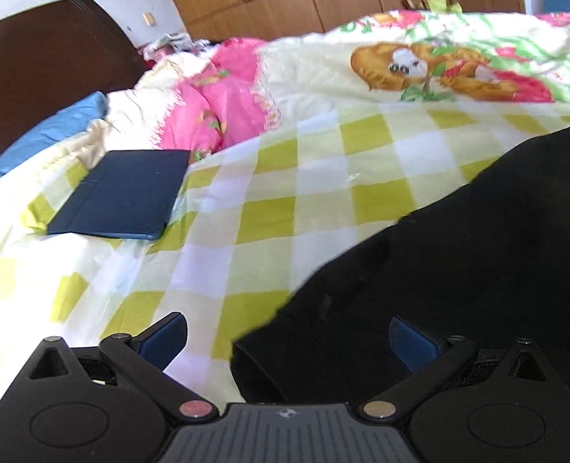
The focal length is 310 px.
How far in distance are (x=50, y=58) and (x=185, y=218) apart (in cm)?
77.1

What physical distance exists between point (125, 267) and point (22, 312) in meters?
0.131

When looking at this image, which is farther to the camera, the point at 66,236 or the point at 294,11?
the point at 294,11

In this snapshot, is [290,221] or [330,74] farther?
[330,74]

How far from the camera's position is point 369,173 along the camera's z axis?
30.5 cm

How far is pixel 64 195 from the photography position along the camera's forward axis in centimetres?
36.8

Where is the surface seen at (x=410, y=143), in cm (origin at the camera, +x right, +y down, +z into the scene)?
(13.4, -9.6, 31.0)

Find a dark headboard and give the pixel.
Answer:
(33, 53)

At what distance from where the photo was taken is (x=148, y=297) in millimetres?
255

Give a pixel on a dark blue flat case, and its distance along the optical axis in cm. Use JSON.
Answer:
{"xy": [125, 195], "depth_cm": 38.6}

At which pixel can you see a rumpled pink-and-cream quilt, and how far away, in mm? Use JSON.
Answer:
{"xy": [431, 65], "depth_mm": 462}

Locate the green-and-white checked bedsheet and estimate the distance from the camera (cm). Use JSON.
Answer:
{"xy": [284, 187], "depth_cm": 33.1}

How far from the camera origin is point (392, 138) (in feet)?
1.067

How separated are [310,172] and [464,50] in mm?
449

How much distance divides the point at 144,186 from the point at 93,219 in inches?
3.78

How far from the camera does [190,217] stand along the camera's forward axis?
0.343 metres

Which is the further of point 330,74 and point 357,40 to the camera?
point 357,40

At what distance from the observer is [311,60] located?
60.8 cm

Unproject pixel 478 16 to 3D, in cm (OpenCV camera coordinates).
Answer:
(56.8, -64.5, 63.0)

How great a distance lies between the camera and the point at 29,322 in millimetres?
227

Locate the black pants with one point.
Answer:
(472, 267)

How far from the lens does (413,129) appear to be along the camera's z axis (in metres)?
0.321
